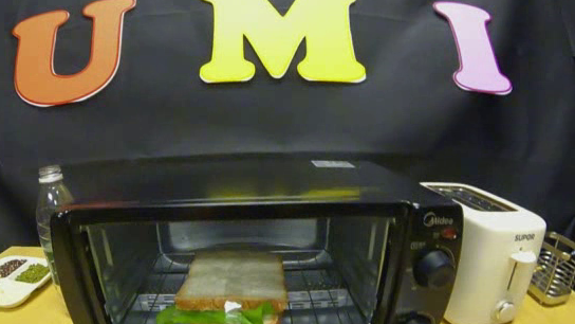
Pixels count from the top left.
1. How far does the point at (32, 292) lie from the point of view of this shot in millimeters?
Approximately 337 millimetres.
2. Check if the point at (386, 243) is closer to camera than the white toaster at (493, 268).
Yes.
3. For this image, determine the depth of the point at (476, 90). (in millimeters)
Approximately 675 millimetres.
